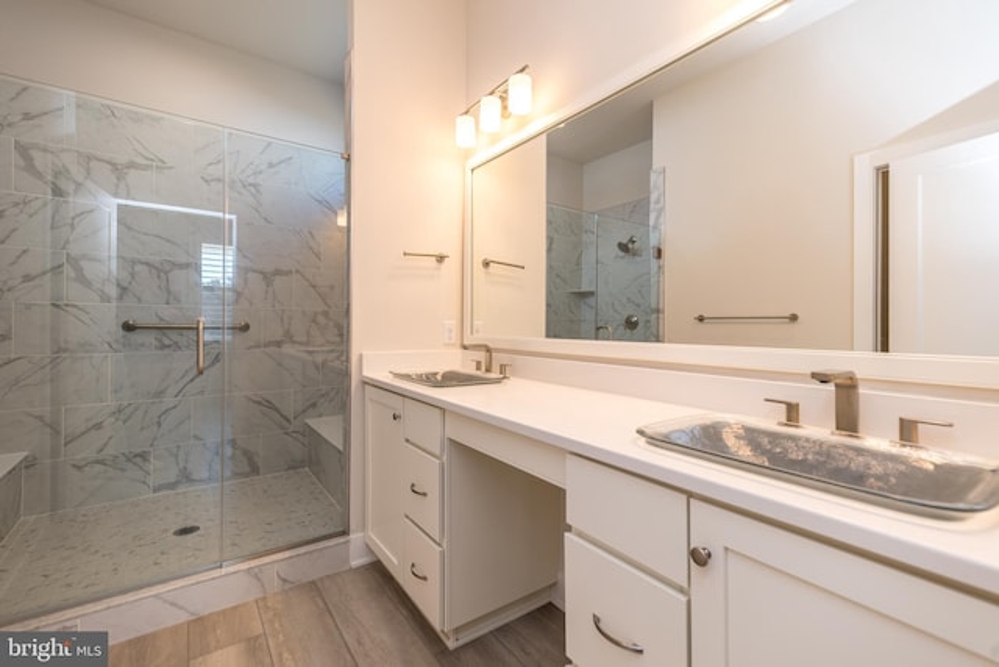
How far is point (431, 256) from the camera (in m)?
2.16
